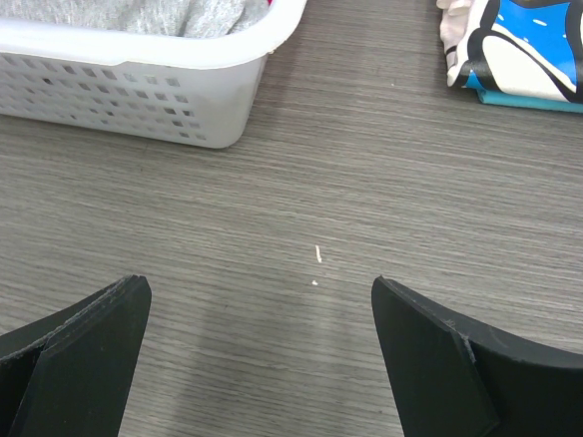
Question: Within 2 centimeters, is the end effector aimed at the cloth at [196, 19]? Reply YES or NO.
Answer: NO.

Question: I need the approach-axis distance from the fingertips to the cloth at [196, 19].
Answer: 12.1 centimeters.

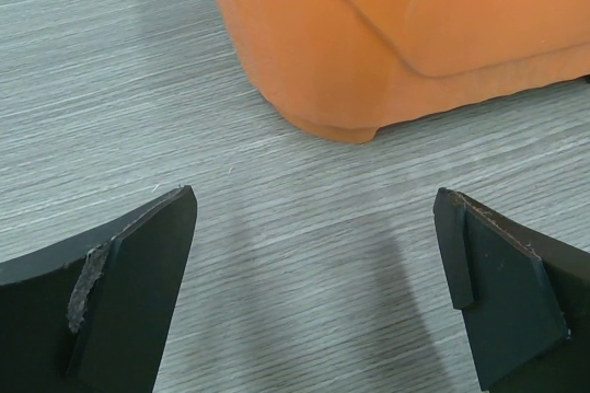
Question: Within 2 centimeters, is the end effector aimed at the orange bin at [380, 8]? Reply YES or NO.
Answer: NO.

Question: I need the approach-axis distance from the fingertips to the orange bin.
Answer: 3.5 centimeters.

